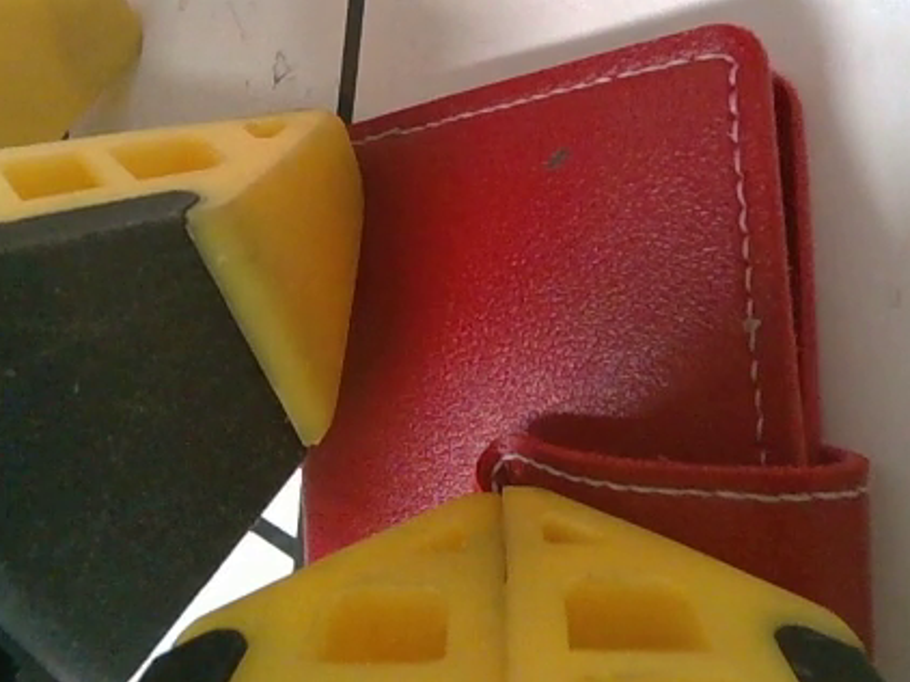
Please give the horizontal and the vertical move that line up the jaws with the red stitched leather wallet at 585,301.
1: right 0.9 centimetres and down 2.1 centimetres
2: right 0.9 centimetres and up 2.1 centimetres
2
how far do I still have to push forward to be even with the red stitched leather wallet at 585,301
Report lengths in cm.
1.5 centimetres
